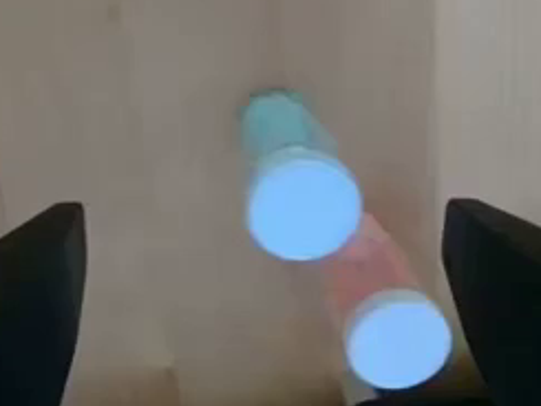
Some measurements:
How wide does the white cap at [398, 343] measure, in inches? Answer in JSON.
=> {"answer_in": 1.0}
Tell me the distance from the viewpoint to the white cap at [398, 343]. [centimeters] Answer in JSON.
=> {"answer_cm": 17.7}
